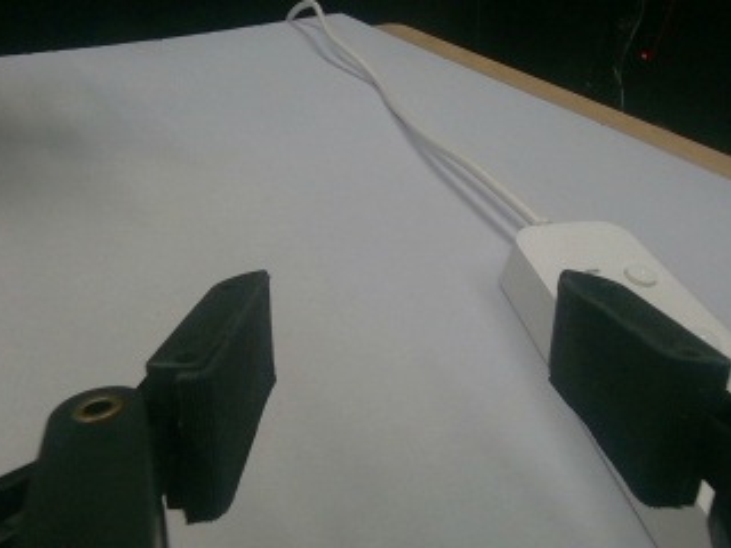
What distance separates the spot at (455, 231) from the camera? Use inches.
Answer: 12.0 inches
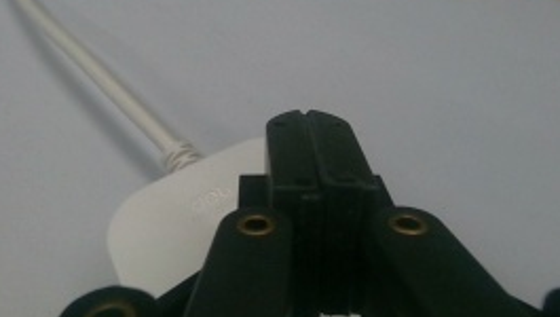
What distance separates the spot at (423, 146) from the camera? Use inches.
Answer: 7.7 inches
